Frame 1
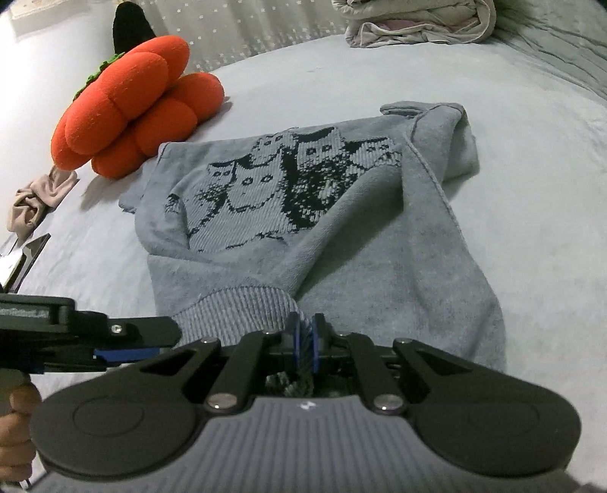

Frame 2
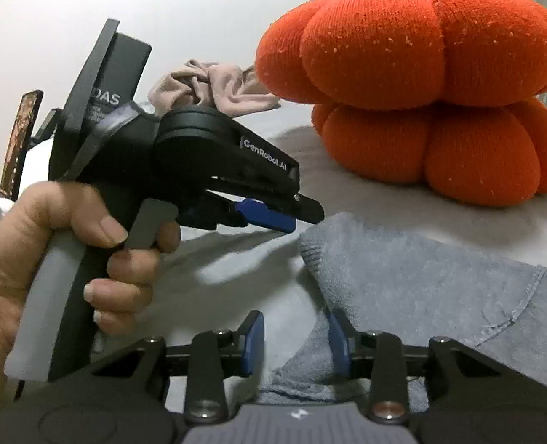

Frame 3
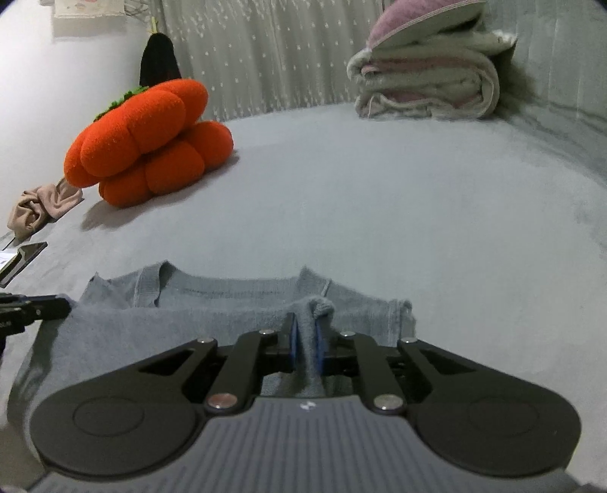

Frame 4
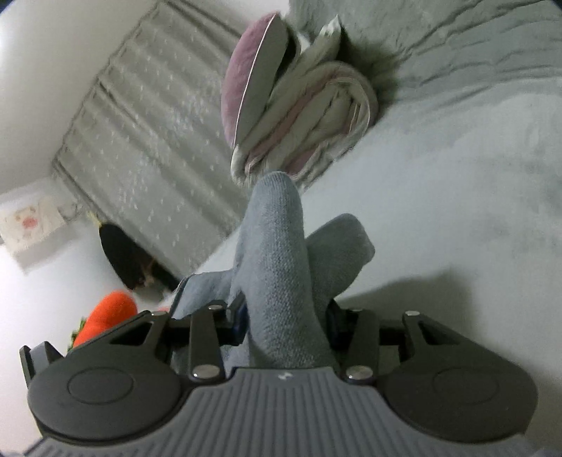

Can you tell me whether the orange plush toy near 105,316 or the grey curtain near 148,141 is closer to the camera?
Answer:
The orange plush toy
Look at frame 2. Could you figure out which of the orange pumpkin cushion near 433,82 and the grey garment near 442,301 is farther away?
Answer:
The orange pumpkin cushion
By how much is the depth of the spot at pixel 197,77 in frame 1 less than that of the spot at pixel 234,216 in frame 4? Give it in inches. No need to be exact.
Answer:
67 in
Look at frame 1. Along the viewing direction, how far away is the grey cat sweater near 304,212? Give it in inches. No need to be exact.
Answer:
9 in
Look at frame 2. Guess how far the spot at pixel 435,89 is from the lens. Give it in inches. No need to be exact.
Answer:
8 in
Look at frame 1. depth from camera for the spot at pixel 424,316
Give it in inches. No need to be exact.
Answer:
5 in
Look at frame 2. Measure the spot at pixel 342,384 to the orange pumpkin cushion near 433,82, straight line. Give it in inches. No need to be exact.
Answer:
8 in
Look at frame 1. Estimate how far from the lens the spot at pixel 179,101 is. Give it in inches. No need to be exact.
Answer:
17 in
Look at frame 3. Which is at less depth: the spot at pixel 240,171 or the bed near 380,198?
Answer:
The bed near 380,198
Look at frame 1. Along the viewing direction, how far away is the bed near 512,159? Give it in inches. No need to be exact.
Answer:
8 in
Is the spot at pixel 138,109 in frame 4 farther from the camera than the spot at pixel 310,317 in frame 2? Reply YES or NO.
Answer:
YES
